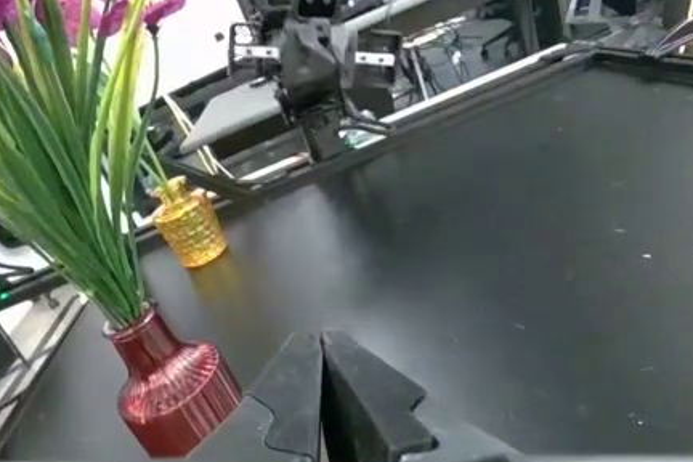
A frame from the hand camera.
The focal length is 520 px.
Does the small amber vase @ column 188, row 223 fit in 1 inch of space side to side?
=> No.
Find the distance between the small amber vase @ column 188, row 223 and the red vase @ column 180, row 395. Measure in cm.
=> Around 44.3 centimeters.
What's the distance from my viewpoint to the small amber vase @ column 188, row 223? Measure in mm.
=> Around 625 millimeters.
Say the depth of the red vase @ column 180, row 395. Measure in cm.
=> Around 19.8 centimeters.
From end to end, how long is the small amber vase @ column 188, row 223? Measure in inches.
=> Around 4.1 inches.
